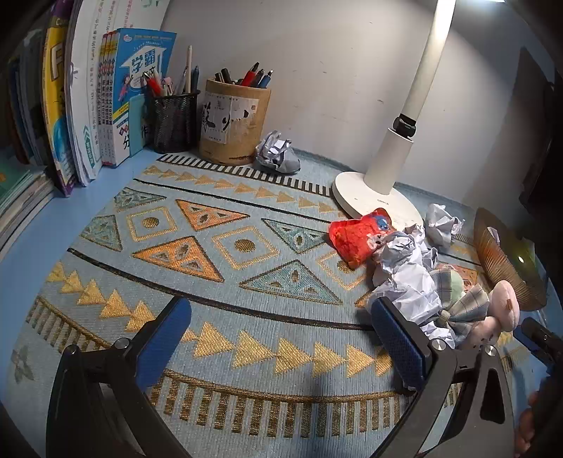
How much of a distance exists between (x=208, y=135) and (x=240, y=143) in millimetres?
48

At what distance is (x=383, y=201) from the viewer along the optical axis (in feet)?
0.97

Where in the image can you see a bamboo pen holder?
(232, 127)

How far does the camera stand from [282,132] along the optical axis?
1.141ft

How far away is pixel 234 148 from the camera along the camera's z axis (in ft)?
0.93

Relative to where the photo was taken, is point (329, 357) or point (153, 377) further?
point (329, 357)

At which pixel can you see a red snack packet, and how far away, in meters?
(359, 236), 0.211 meters

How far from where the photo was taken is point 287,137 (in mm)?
353

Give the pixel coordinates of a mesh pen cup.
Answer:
(172, 120)

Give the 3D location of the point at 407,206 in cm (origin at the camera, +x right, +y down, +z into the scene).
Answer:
(21.1, -4.8, 31.0)

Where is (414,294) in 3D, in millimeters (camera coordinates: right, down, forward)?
(101, 44, 134)

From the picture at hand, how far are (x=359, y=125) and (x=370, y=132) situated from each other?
2.4 centimetres

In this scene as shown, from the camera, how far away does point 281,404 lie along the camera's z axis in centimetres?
10.6

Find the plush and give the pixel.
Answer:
[493,314]

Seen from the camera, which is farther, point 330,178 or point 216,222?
point 330,178

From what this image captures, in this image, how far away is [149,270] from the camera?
153mm

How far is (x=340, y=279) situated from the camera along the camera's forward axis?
19.3cm

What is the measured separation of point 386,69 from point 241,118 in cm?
25.5

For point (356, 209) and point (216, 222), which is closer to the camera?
point (216, 222)

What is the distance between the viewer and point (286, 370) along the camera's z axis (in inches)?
4.88

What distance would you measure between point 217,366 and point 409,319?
0.14 m
